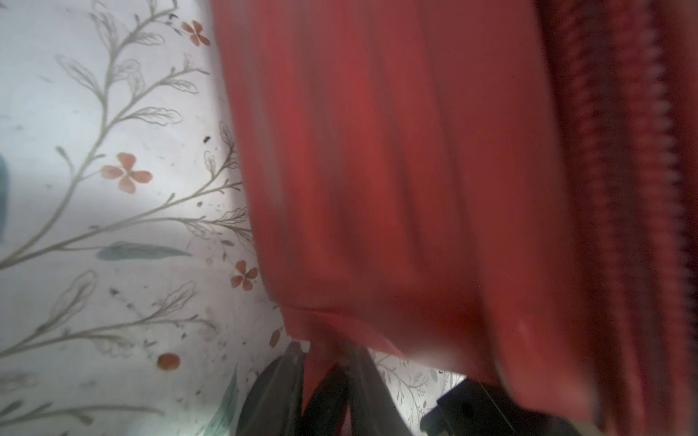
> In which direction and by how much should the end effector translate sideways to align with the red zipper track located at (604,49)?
My estimate is 0.052 metres right.
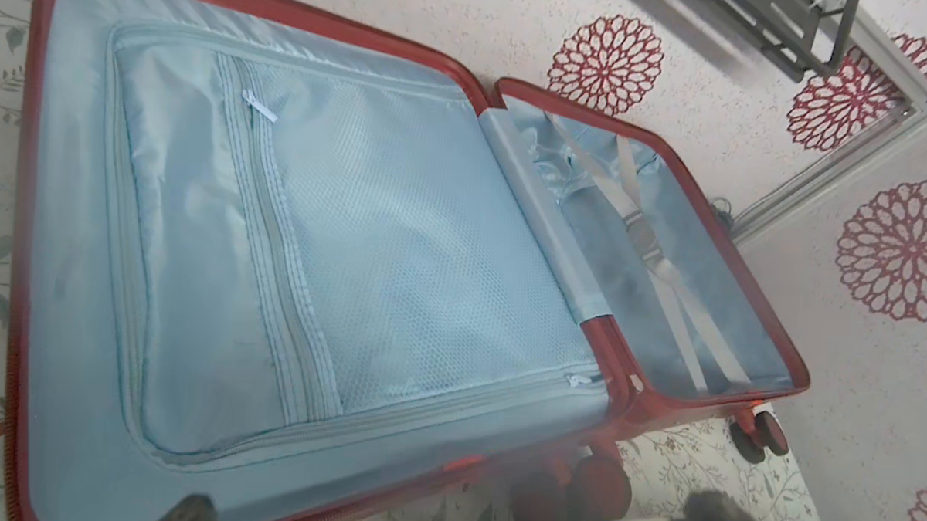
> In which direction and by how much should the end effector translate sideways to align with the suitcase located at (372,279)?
My estimate is 0.067 metres left.
